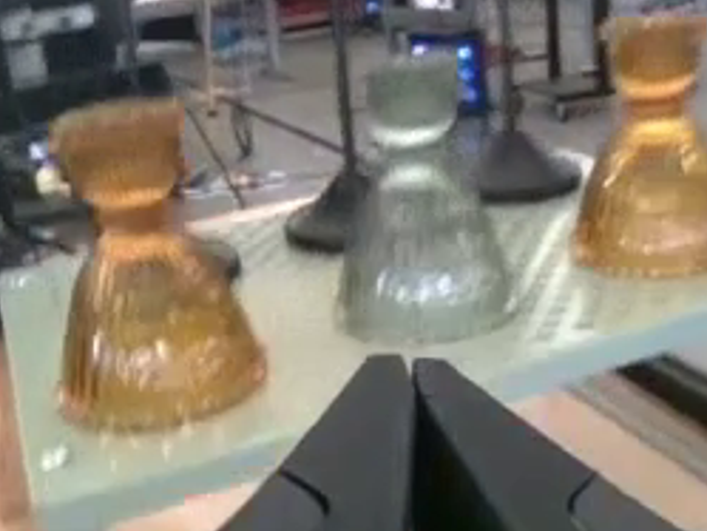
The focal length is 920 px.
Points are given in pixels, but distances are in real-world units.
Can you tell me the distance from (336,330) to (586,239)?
0.108 metres

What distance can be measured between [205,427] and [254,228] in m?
0.193

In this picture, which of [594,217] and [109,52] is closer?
[594,217]

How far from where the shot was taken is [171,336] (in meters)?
0.281

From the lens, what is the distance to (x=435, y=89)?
1.019 feet

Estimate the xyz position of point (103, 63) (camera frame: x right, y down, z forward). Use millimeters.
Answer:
(-139, -112, 506)

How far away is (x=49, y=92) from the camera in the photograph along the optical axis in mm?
508

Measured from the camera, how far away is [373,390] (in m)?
0.095

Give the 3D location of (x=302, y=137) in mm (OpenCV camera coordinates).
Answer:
(-287, -707, 5109)

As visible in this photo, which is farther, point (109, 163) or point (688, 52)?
point (688, 52)

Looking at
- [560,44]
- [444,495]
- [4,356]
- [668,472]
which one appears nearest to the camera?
[444,495]

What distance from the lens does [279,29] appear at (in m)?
5.593

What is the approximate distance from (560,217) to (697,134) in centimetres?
7.7

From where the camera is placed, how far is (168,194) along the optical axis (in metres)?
0.283

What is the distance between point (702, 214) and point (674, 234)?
1.3cm

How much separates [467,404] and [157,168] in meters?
0.201

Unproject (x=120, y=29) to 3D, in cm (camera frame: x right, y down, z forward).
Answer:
(-12.8, -13.0, 50.2)

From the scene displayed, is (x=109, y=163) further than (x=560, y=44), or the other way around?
(x=560, y=44)

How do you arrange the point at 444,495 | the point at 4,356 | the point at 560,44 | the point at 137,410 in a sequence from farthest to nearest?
the point at 560,44
the point at 4,356
the point at 137,410
the point at 444,495

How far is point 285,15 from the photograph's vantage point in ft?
18.379

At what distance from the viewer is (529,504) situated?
0.231 ft

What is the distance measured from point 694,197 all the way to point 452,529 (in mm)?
296

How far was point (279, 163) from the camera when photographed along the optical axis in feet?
15.374
